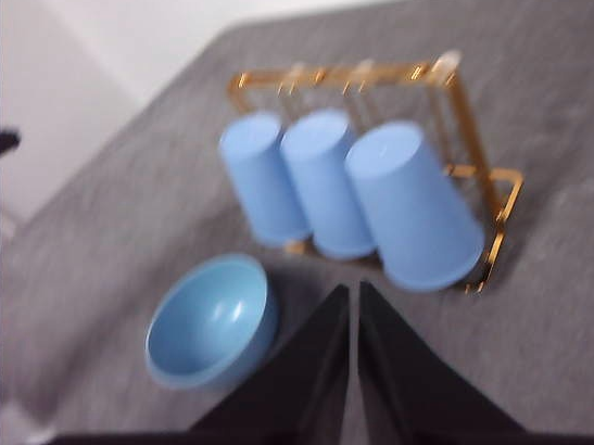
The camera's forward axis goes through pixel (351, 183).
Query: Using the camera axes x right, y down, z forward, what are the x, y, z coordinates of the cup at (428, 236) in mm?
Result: (53, 37, 340)
